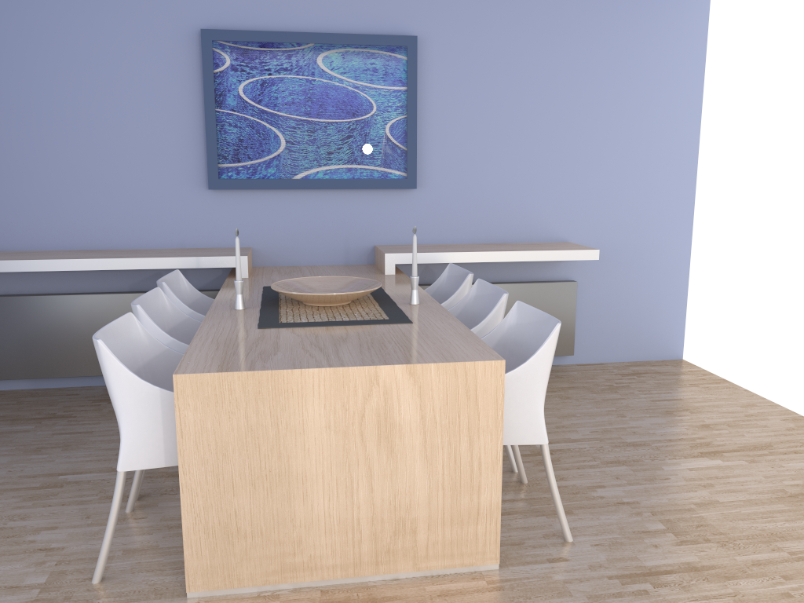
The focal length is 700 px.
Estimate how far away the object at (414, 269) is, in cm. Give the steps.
Opposite edges: (414, 227), (414, 305)
Real size ~ 34.4 cm
Size in pixels = 305 - 227 = 78 px
Distance from the camera = focal length * real size / size in pixels = 700 * 34.4 / 78 = 308.7 cm
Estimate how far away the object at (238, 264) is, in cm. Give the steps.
Opposite edges: (237, 229), (239, 310)
Real size ~ 34.4 cm
Size in pixels = sqrt((239 - 237)**2 + (310 - 229)**2) = 81 px
Distance from the camera = focal length * real size / size in pixels = 700 * 34.4 / 81 = 297.3 cm
